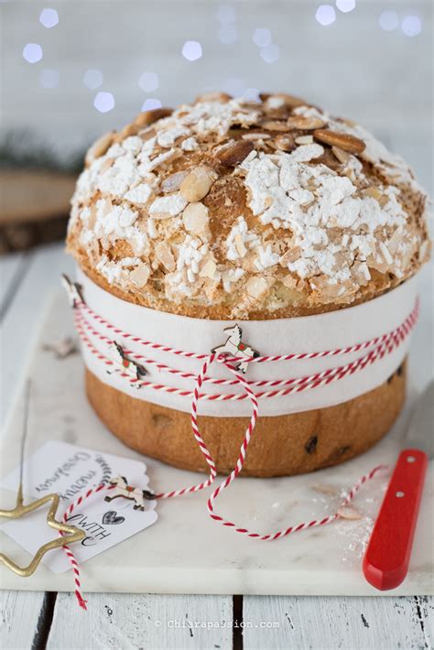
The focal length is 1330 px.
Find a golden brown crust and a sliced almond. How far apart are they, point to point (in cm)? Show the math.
Golden brown crust: at (246, 211), depth ≈ 66.0 cm
Sliced almond: at (340, 140), depth ≈ 69.3 cm
Offset in the image plane ≈ 6.4 cm
Depth offset = 69.3 − 66.0 = 3.3 cm
Distance = √(offset in the image plane² + depth offset²) = √(6.4² + 3.3²) = 7.2 cm
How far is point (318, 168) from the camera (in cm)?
67.6
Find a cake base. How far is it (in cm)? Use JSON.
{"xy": [267, 438], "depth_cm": 69.6}
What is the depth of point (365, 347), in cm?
69.3
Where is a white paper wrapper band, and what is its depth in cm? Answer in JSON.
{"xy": [255, 338], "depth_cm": 66.6}
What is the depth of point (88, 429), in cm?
74.9
